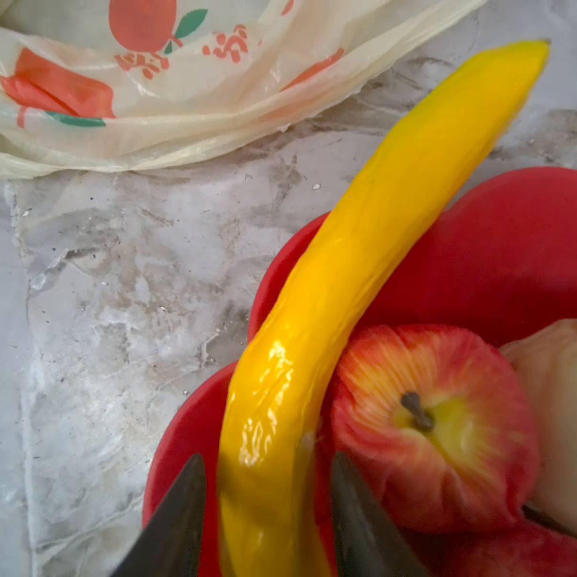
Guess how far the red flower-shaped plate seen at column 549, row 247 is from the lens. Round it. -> 5 in.
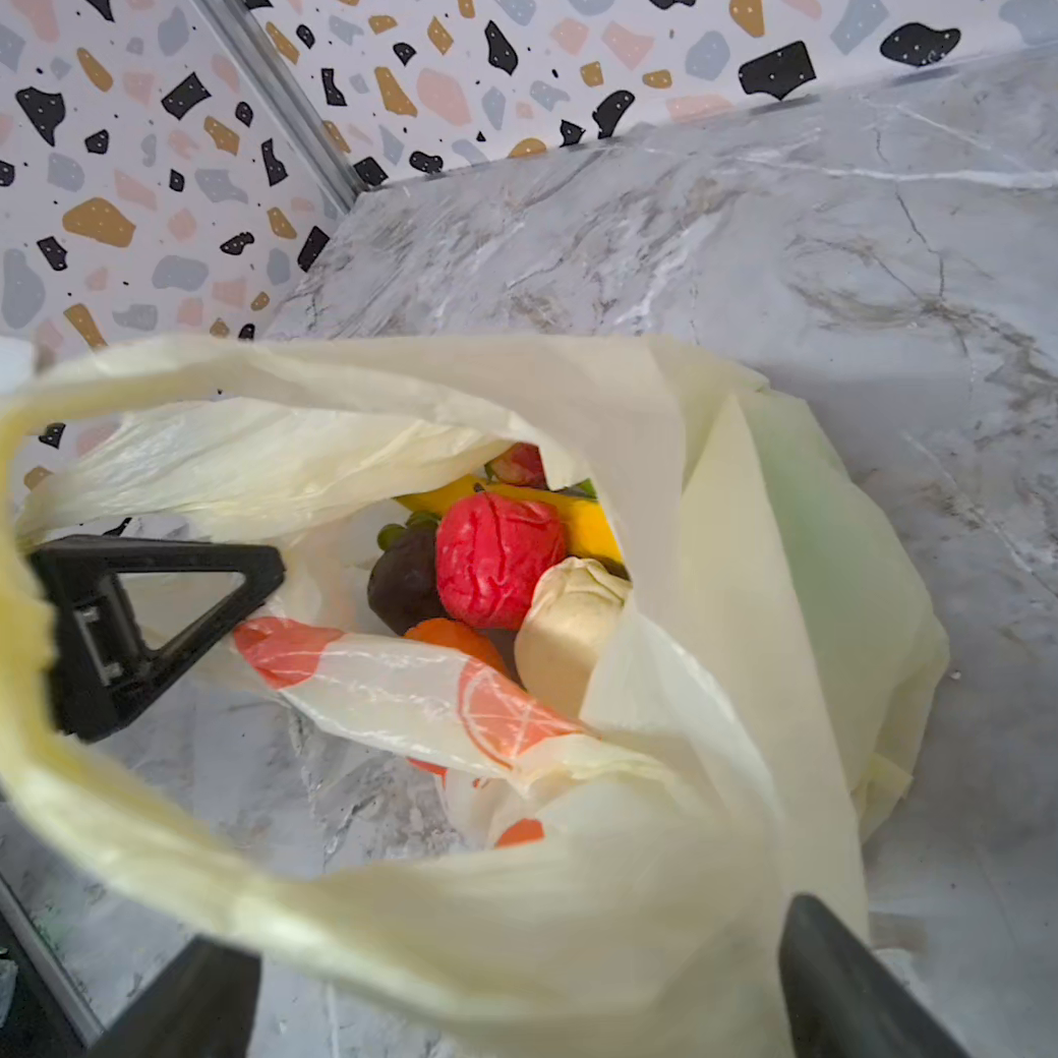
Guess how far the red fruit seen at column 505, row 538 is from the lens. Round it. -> 13 in.
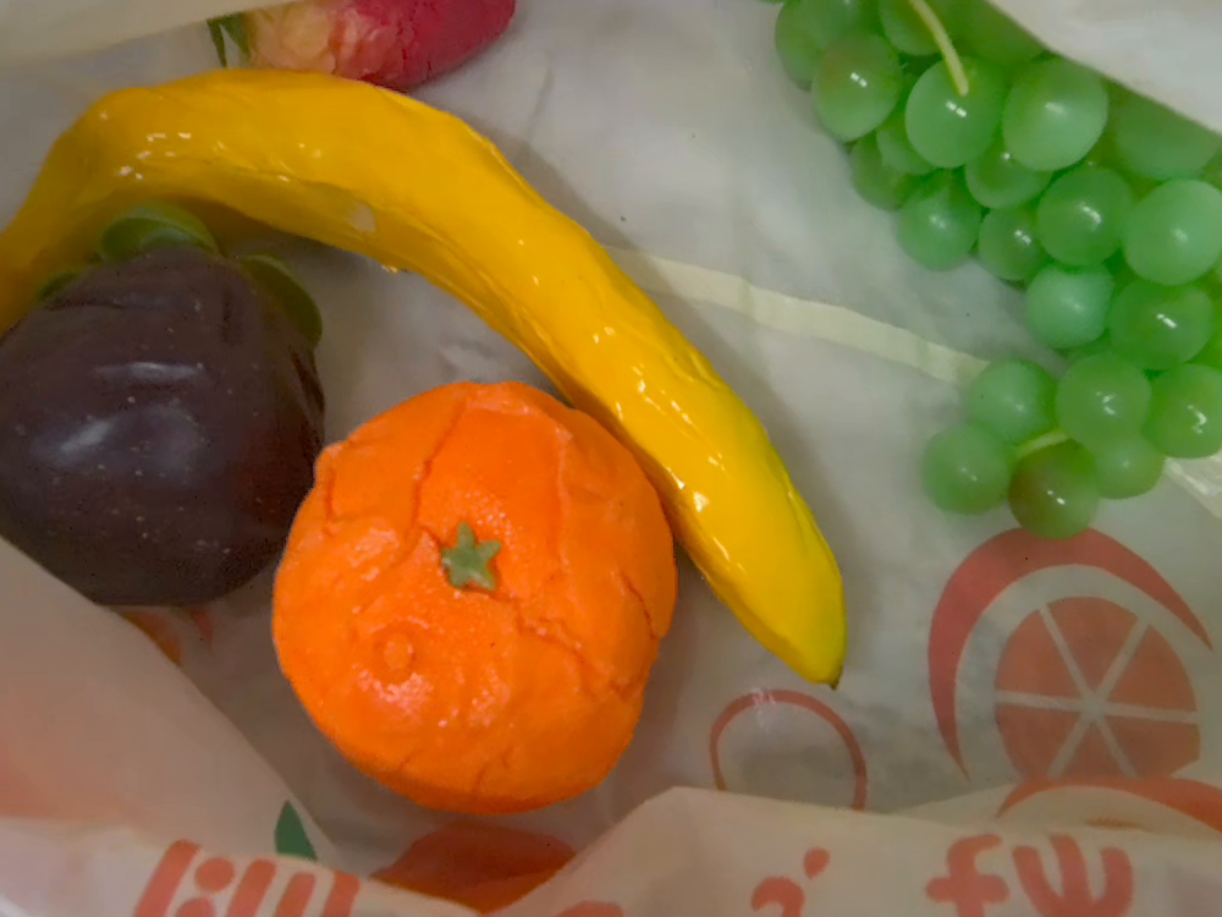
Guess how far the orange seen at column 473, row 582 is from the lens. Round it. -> 5 in.
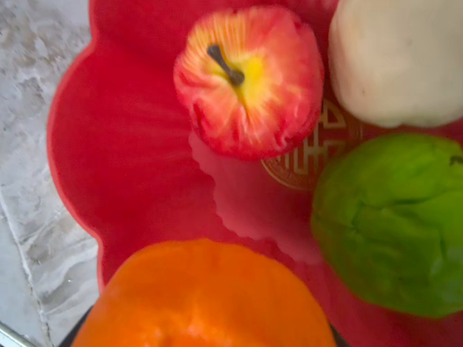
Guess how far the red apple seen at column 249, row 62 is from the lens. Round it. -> 5 in.
